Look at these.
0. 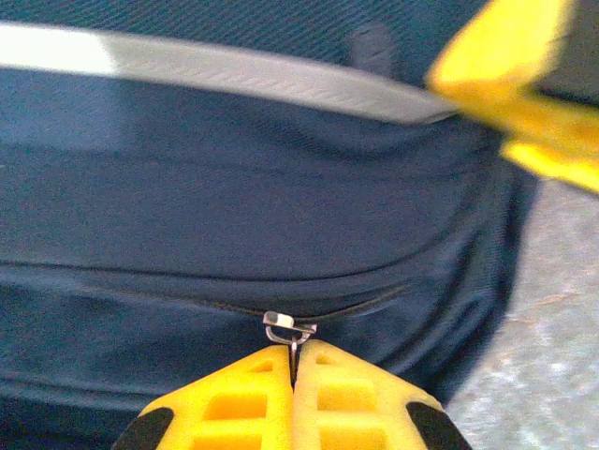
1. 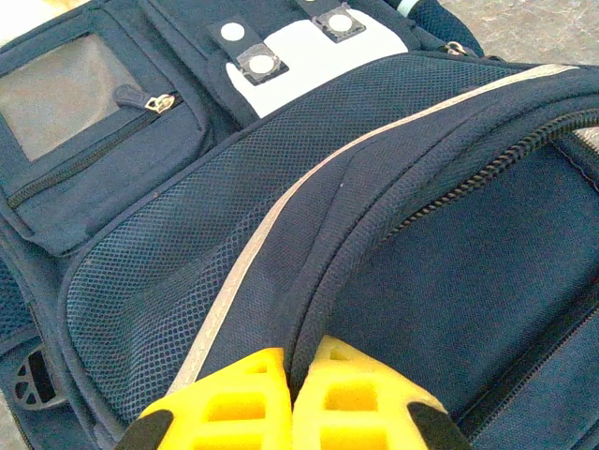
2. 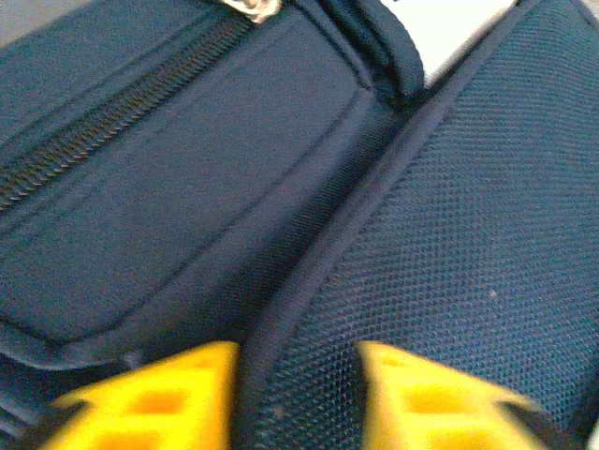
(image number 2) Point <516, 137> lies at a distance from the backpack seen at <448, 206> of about 4 cm.
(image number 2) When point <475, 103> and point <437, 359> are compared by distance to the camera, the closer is point <437, 359>.
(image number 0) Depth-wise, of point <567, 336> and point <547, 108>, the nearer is point <547, 108>.
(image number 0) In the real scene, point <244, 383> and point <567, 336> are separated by 18 cm, point to point.
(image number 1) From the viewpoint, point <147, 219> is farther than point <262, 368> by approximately 9 cm.
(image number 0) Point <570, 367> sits 18 cm from the camera.
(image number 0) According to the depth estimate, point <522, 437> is 17 cm from the camera.
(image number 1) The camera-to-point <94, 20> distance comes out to 25 cm.
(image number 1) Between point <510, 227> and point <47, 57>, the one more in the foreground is point <510, 227>.
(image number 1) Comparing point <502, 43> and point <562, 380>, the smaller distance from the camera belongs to point <562, 380>.
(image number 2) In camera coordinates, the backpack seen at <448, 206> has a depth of 10 cm.
